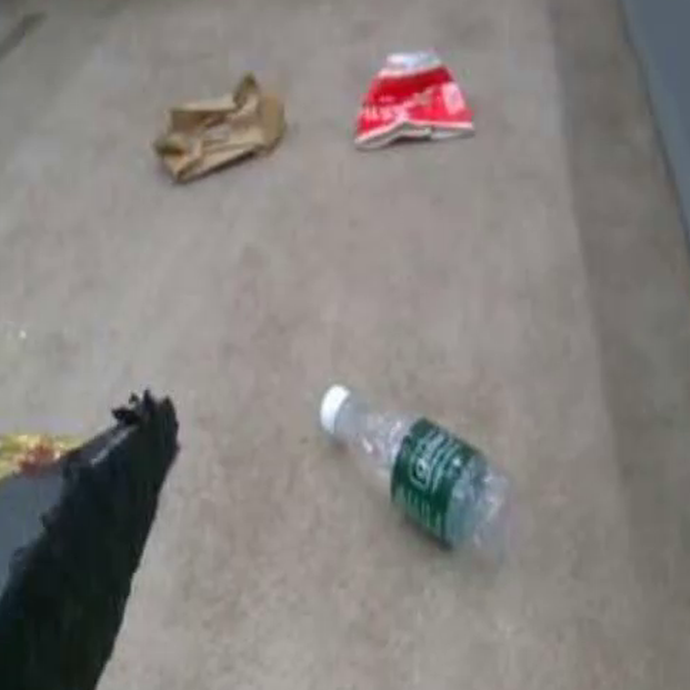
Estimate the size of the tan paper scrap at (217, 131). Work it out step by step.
Physical span ≈ 17.7 cm
Opposite edges: (157, 158), (280, 103)
Apparent span = √((280 - 157)² + (158 - 103)²) = 135 px
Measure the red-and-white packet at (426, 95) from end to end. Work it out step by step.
Physical span ≈ 14.7 cm
Opposite edges: (361, 103), (462, 91)
Apparent span = √((462 - 361)² + (103 - 91)²) = 102 px
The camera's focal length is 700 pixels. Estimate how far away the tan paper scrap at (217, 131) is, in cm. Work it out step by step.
Depth = focal length × physical span / apparent span = 700 × 17.7 / 135 = 91.8 cm
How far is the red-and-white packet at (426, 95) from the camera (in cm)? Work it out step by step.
Depth = focal length × physical span / apparent span = 700 × 14.7 / 102 = 100.9 cm
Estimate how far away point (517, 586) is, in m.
0.541
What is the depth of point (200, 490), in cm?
60.4
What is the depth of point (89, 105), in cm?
106.9
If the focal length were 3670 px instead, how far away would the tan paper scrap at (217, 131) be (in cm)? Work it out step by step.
Depth = focal length × physical span / apparent span = 3670 × 17.7 / 135 = 481.2 cm
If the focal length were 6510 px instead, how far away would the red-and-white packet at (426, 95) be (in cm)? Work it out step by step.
Depth = focal length × physical span / apparent span = 6510 × 14.7 / 102 = 938.2 cm
